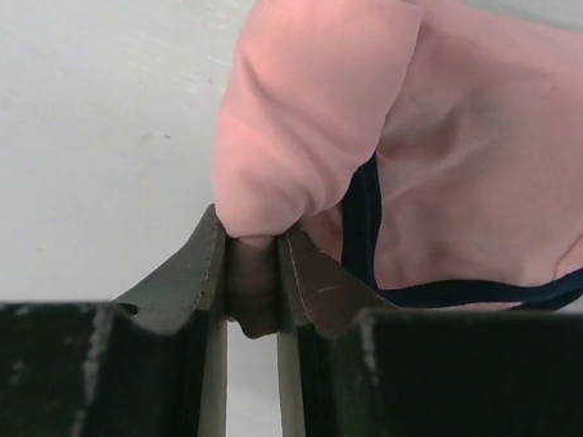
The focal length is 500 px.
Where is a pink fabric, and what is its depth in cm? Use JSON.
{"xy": [515, 130], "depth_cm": 14.8}
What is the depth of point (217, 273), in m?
0.10
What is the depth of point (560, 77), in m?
0.14
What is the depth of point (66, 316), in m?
0.03
